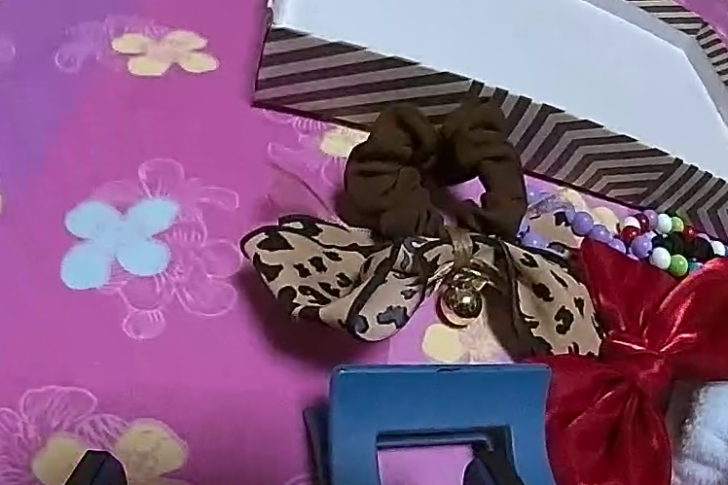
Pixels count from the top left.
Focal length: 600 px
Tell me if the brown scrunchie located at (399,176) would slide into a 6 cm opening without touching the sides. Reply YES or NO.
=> YES
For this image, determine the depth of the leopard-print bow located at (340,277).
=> Approximately 16.8 cm.
